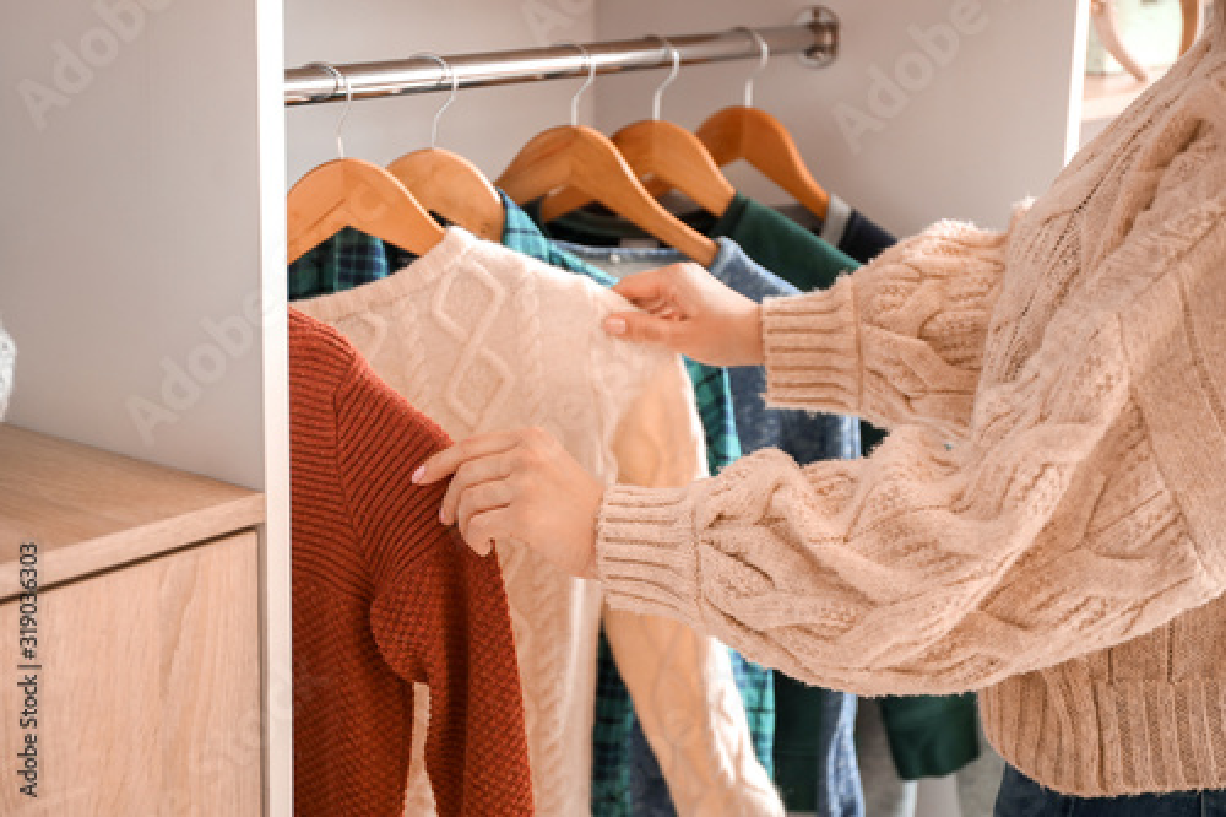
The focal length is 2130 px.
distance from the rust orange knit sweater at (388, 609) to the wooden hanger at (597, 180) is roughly 0.68 m
